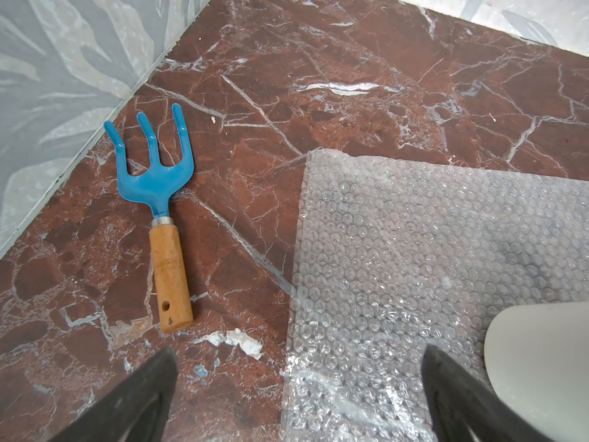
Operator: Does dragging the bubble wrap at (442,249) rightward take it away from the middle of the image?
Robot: yes
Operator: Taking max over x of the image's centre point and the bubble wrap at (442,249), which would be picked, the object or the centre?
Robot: the object
